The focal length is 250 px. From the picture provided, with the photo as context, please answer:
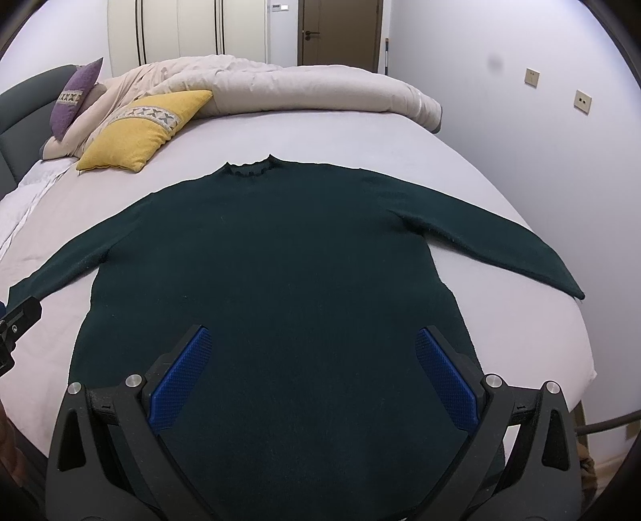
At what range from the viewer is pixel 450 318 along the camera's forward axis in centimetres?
26.3

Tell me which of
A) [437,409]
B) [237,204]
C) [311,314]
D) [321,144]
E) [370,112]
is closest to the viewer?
[437,409]

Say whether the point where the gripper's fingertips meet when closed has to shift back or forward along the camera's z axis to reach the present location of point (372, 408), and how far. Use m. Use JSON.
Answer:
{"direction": "forward", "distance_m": 0.063}

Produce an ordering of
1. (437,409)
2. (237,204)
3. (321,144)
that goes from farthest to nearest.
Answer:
(321,144) > (237,204) > (437,409)

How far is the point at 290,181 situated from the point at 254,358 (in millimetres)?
332

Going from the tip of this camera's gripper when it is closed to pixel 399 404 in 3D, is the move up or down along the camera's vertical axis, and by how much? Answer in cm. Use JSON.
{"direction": "down", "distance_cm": 9.7}

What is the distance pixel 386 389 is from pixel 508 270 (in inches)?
12.50

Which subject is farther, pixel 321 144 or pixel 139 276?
pixel 321 144

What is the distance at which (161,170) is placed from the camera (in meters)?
0.548

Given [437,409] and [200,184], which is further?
[200,184]

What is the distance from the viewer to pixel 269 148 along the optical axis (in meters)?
0.632

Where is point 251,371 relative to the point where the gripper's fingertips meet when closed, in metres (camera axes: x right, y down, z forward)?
(-0.063, 0.069, 0.086)

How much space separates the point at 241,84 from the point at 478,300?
1.140 metres

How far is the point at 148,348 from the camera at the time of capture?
21.4 centimetres

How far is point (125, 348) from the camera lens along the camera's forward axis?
0.208 meters

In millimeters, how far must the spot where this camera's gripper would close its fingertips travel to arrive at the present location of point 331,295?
156

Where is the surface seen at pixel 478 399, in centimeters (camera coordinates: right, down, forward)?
(5.5, 4.7, 6.1)

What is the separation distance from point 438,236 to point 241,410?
38.3 cm

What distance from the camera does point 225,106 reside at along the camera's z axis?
2.983 feet

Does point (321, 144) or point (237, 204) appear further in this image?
point (321, 144)

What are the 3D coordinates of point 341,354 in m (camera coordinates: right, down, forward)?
(0.025, 0.093, 0.234)

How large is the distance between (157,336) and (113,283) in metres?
0.131

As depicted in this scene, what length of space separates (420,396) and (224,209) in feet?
1.247

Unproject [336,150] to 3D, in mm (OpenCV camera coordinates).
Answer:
(55, -299, 629)

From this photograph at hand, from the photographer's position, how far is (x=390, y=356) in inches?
9.11

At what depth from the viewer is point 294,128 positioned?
0.780 m

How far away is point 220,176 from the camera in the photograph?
46.9 cm
